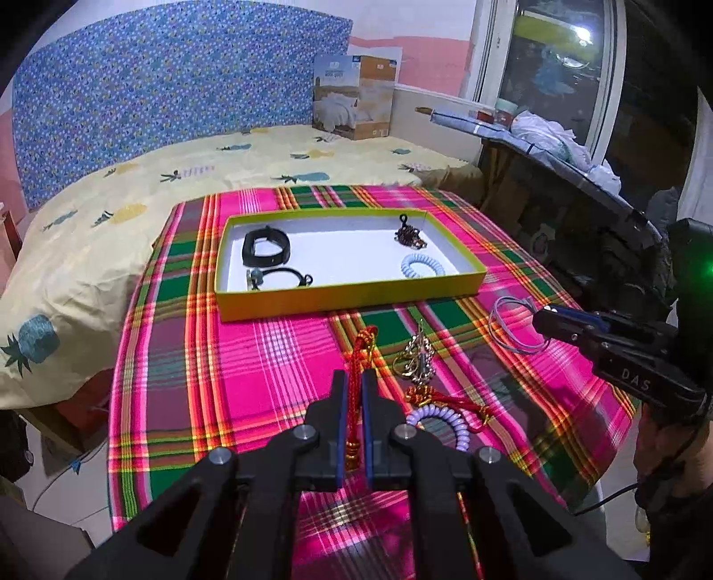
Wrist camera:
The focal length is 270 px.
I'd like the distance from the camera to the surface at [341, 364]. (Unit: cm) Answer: roughly 21.2 centimetres
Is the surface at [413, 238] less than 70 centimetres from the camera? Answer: yep
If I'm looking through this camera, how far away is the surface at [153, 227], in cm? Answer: roughly 45.7 centimetres
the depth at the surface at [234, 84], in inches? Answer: roughly 37.9 inches
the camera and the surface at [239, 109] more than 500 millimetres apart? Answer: yep
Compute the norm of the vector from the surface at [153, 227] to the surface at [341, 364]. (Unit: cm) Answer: roughly 53.0 centimetres
